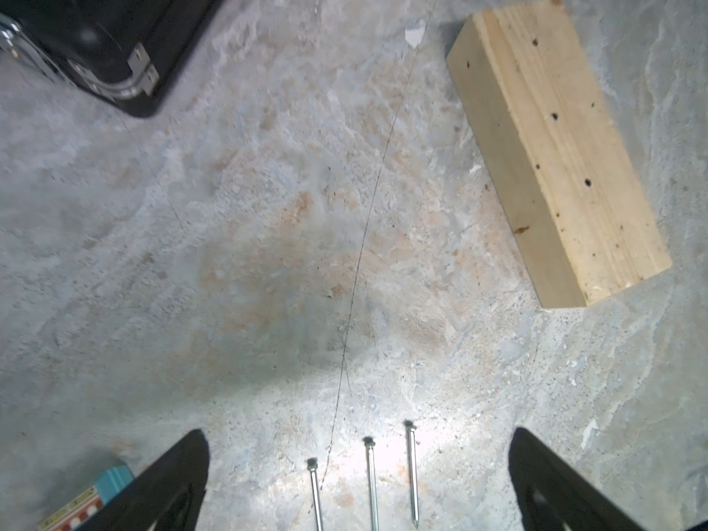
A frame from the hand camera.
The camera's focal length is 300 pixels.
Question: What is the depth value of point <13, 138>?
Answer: about 188 mm

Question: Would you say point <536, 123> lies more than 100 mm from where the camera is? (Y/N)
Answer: Y

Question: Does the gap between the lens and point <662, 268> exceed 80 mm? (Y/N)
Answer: Y

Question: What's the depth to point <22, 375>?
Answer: about 173 mm

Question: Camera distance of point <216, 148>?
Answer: about 204 mm

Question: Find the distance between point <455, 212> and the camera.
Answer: about 224 mm

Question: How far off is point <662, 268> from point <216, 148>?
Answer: about 310 mm

